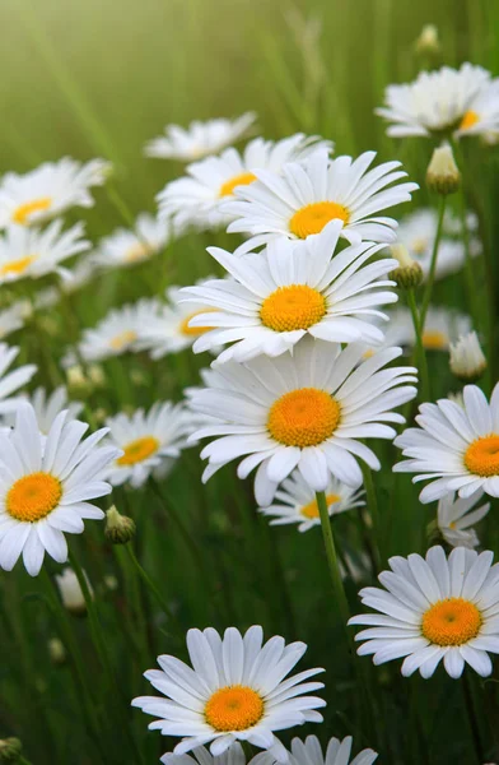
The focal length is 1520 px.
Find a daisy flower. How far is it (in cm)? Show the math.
Location: (301, 415)
Edges: (196, 437), (415, 389)
Apparent span = √((415 - 196)² + (437 - 389)²) = 224 px
Actual span ≈ 5.4 cm
Depth = focal length · actual span / apparent span = 1520 · 5.4 / 224 = 36.6 cm
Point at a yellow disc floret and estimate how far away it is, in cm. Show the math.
Location: (303, 417)
Edges: (267, 427), (339, 407)
Apparent span = √((339 - 267)² + (427 - 407)²) = 75 px
Actual span ≈ 1.8 cm
Depth = focal length · actual span / apparent span = 1520 · 1.8 / 75 = 36.5 cm
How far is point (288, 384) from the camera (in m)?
0.376
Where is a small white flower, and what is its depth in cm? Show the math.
Location: (232, 692)
Edges: (133, 703), (321, 685)
Apparent span = √((321 - 133)² + (703 - 685)²) = 189 px
Actual span ≈ 4.5 cm
Depth = focal length · actual span / apparent span = 1520 · 4.5 / 189 = 36.2 cm
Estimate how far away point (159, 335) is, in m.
0.548
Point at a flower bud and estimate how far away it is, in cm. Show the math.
Location: (467, 358)
Edges: (466, 334), (469, 381)
Apparent span = √((469 - 466)² + (381 - 334)²) = 47 px
Actual span ≈ 1.3 cm
Depth = focal length · actual span / apparent span = 1520 · 1.3 / 47 = 42.0 cm
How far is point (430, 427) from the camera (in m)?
0.381
